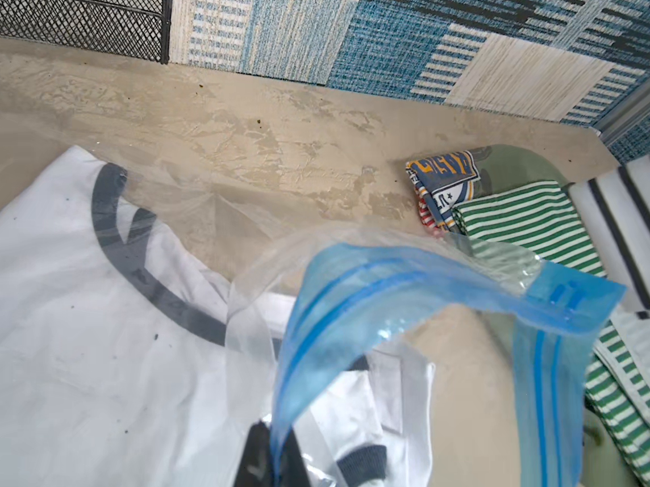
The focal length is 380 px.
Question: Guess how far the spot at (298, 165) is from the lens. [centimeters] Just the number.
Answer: 42.1

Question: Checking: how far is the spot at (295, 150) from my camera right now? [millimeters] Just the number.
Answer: 430

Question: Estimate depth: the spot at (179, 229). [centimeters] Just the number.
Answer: 31.6

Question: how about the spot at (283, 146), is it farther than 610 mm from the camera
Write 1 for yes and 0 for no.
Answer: 0

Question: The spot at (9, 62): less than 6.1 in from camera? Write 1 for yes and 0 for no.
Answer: 0

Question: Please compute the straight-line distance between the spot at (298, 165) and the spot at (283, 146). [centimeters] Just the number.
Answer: 3.0

